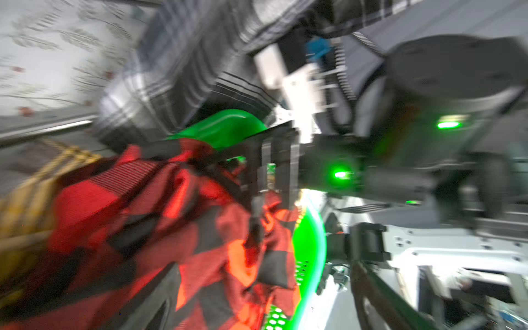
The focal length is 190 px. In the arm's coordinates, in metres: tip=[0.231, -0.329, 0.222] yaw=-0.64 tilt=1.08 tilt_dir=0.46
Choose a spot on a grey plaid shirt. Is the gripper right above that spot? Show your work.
Grey plaid shirt: at (189, 70)
Where the gripper would land: (219, 266)
Offset right in the picture ~ -0.047 m
Offset up in the picture ~ 0.137 m
Picture right, in the arm's axes = (cos(yaw), sin(yaw)) = (cos(-0.64), sin(-0.64)) = (0.802, -0.597)
Picture up, in the arm's axes = (-sin(yaw), cos(yaw)) = (0.597, 0.802)
Move = offset right * picture right + offset up * picture up = -0.047 * (0.802, -0.597) + 0.137 * (0.597, 0.802) = (0.044, 0.138) m
Target = tip + move = (0.231, -0.329) + (0.044, 0.138) = (0.275, -0.191) m
Length of the move = sqrt(0.044**2 + 0.138**2) = 0.145 m
Lined up (within 0.02 m)? 0.145 >= 0.02, so no
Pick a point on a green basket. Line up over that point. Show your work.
Green basket: at (224, 128)
Where the gripper would land: (219, 266)
Offset right in the picture ~ 0.026 m
Offset up in the picture ~ 0.156 m
Picture right, in the arm's axes = (cos(yaw), sin(yaw)) = (cos(-0.64), sin(-0.64)) = (0.802, -0.597)
Picture up, in the arm's axes = (-sin(yaw), cos(yaw)) = (0.597, 0.802)
Move = offset right * picture right + offset up * picture up = 0.026 * (0.802, -0.597) + 0.156 * (0.597, 0.802) = (0.114, 0.110) m
Target = tip + move = (0.231, -0.329) + (0.114, 0.110) = (0.345, -0.219) m
Length of the move = sqrt(0.114**2 + 0.110**2) = 0.158 m
Lined up already (within 0.02 m)? 0.158 >= 0.02, so no
